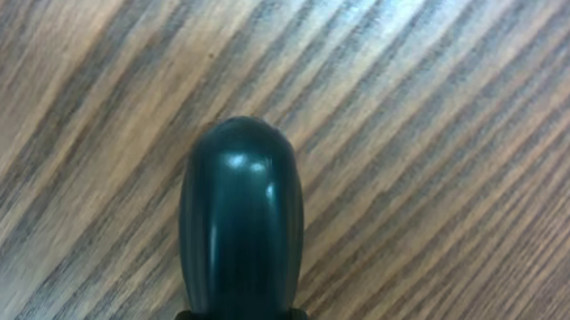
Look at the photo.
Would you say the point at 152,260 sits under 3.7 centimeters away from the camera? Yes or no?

no

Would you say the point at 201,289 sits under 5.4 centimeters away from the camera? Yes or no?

no

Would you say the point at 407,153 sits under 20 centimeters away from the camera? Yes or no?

yes

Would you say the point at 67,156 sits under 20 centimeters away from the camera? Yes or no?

yes

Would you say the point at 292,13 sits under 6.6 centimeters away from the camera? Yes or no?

no

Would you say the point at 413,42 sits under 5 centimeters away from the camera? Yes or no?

no

